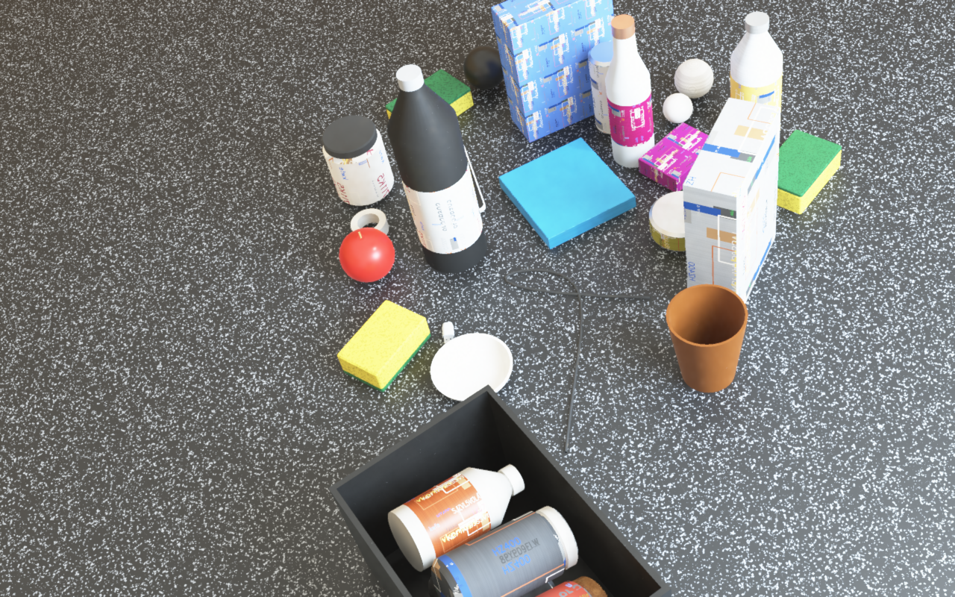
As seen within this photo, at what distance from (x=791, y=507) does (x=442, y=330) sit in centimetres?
49.6

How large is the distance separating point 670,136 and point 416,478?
66.5cm

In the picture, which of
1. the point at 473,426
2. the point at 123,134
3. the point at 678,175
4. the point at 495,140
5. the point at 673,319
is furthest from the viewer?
the point at 123,134

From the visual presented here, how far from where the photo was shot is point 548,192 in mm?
1623

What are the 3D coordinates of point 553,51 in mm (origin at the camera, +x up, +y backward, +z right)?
(344, -1627, 106)

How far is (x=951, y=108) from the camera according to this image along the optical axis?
1.627m

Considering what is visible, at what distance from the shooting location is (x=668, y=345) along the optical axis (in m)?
1.447

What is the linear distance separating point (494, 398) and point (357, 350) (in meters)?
0.302

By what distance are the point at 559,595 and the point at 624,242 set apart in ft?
1.903

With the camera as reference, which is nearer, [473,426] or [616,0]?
[473,426]

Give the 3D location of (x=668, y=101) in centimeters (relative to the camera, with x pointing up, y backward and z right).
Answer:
(28.2, -167.7, 27.4)

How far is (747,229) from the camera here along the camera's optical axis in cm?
137.3

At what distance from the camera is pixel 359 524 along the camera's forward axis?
3.799 ft

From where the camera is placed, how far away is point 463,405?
123.0 cm

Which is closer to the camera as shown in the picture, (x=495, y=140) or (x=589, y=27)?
(x=589, y=27)

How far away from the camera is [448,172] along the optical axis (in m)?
1.451

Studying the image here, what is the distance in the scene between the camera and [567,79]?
1.672 m

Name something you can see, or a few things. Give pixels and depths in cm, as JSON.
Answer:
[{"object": "ball", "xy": [677, 108], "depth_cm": 166.8}, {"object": "bottle", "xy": [436, 175], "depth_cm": 144.7}]
